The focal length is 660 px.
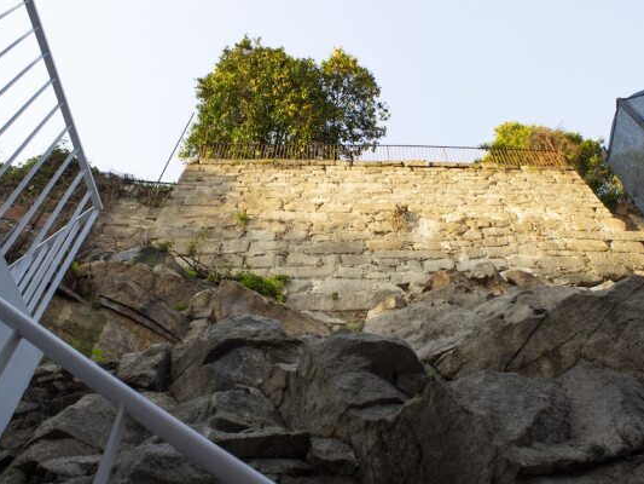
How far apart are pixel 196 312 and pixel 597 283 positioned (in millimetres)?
4449

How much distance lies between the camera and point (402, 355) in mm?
3099

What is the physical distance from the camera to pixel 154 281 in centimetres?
595

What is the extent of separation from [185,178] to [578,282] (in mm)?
5301

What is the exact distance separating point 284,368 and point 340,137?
1013cm

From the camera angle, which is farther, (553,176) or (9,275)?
(553,176)

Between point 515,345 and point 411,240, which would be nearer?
point 515,345

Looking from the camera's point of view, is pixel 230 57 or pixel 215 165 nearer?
pixel 215 165

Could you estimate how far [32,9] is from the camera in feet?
9.74

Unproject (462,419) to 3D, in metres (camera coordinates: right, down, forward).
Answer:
(0.50, 0.63, 2.34)

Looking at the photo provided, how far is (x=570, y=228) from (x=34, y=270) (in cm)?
696

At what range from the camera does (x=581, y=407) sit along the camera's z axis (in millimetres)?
2624

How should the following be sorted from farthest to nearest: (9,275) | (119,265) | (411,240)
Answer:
(411,240) → (119,265) → (9,275)

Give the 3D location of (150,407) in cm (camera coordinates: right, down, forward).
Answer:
(-33, 32, 127)

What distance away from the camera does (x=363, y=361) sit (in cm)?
293

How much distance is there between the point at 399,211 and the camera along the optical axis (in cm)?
851

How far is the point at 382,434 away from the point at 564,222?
690 centimetres

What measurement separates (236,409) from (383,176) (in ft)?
23.0

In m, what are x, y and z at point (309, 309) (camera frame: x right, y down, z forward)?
(-0.12, 0.68, 6.70)

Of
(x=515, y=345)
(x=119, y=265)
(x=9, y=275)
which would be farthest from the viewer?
(x=119, y=265)

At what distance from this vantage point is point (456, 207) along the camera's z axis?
8.79 metres

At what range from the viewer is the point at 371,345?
9.90ft

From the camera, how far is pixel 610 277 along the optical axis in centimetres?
745
